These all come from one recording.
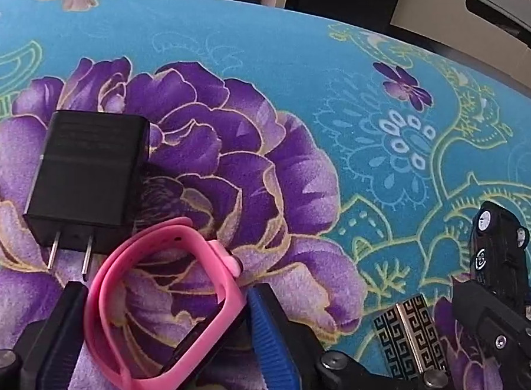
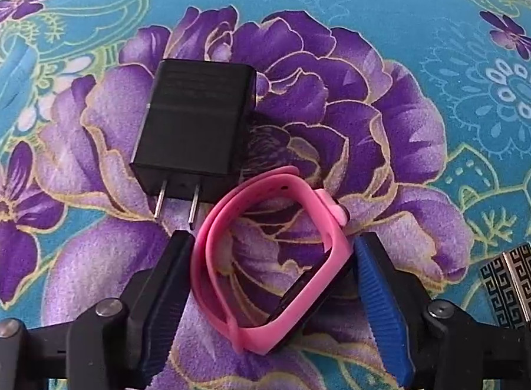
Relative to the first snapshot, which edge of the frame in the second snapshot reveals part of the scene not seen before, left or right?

left

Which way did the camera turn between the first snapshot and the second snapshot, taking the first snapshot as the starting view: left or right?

left

